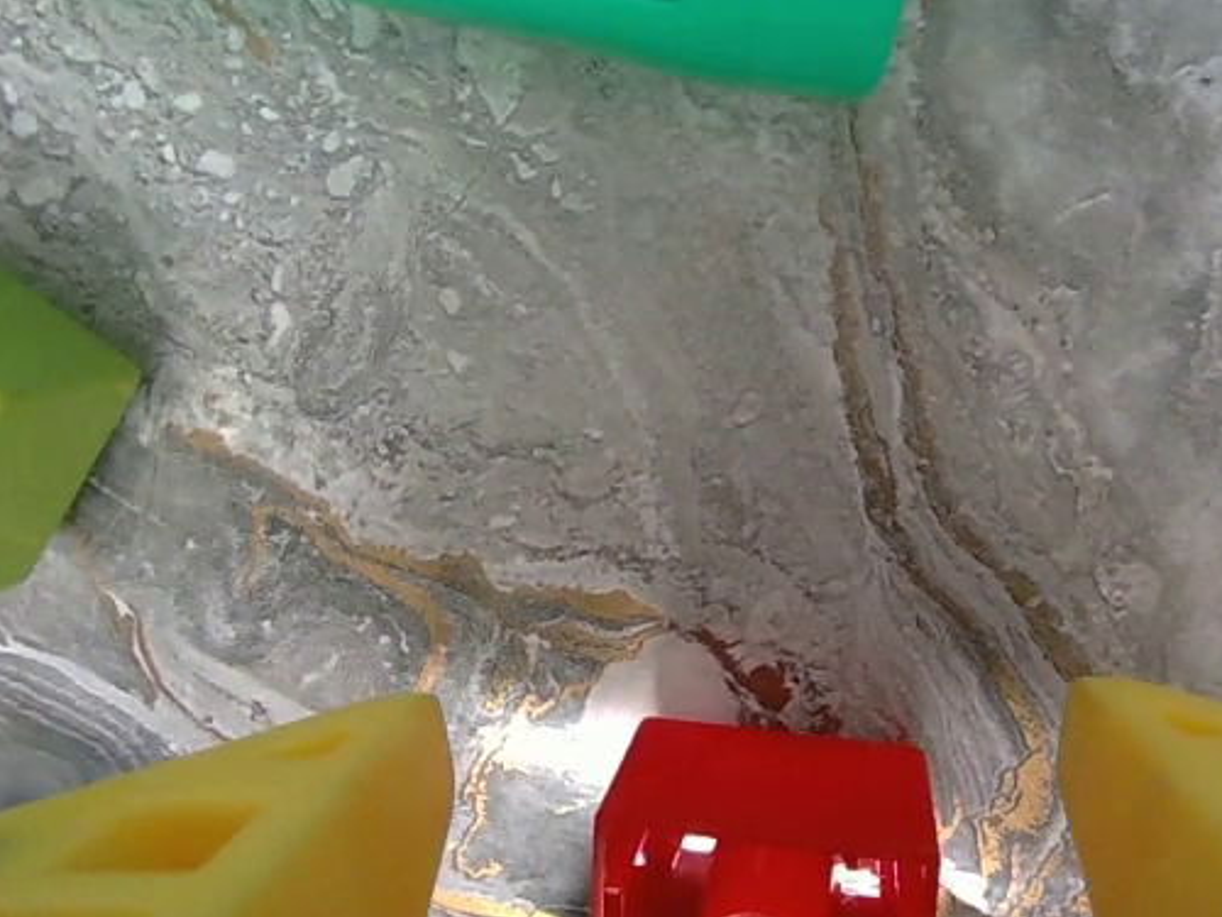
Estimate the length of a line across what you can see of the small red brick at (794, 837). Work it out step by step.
Actual span: about 3.2 cm
Endpoints: (595, 837), (934, 837)
Span in pixels = 934 - 595 = 339 px
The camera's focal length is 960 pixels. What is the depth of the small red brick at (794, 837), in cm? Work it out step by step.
Distance = focal length * actual span / span in pixels = 960 * 3.2 / 339 = 9.1 cm
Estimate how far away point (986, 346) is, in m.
0.102
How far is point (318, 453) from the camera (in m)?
0.112
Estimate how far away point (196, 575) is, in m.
0.116
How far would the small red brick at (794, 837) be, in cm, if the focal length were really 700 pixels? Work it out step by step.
Distance = focal length * actual span / span in pixels = 700 * 3.2 / 339 = 6.6 cm
